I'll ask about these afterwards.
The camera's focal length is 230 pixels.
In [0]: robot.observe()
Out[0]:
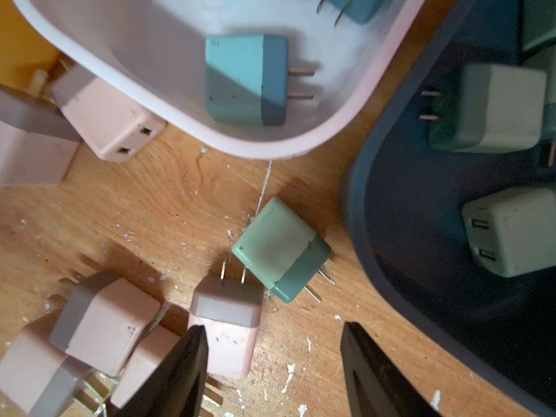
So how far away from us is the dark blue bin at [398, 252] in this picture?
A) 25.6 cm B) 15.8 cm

B)

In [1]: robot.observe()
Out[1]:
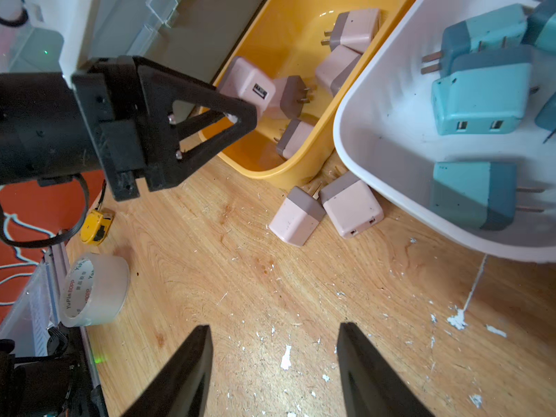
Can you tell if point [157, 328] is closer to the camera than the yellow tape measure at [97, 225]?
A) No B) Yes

B)

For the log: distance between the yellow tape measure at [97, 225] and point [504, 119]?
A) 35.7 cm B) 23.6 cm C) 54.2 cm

C)

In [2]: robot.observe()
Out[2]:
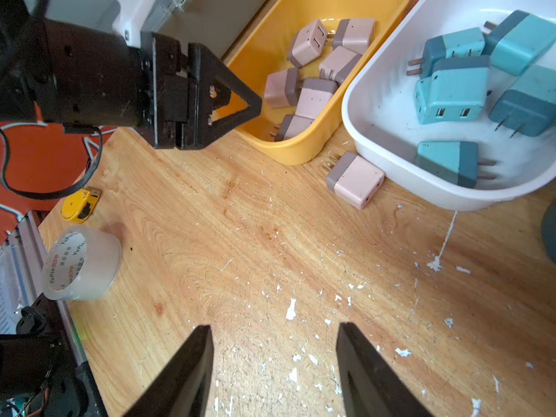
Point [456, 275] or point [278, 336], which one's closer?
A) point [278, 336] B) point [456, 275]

B)

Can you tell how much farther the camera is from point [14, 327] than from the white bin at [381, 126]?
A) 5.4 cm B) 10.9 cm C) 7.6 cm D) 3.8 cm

B)

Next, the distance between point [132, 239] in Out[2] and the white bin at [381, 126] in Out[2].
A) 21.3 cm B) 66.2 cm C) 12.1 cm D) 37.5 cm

D)

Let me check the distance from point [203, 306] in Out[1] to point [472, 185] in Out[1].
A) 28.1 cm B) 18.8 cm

A)

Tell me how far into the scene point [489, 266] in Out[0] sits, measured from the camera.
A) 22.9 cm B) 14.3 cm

B)

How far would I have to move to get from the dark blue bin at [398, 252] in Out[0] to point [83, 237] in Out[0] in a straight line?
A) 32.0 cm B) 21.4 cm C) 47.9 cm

B)

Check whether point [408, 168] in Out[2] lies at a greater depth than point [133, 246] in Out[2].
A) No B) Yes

A)

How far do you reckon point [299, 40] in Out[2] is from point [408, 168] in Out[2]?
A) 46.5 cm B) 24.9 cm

B)

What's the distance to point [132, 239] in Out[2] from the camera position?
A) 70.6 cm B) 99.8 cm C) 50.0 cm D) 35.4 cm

D)

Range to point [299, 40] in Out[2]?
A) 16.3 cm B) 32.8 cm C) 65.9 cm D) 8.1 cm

B)

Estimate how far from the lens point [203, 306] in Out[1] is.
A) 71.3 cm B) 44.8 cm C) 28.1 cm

C)

